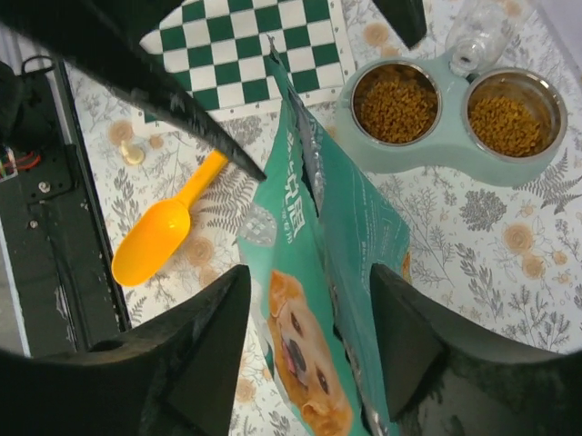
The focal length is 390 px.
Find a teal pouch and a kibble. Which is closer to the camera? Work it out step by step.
Teal pouch: pixel (287, 259), depth: about 24.0 cm
Kibble: pixel (397, 113), depth: about 52.3 cm
Depths: 24.0 < 52.3
Closer to the camera: teal pouch
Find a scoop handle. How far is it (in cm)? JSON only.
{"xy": [184, 197], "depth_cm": 50.7}
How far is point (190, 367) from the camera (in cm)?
7.5
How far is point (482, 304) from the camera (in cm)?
50.9
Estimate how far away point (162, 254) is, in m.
0.50
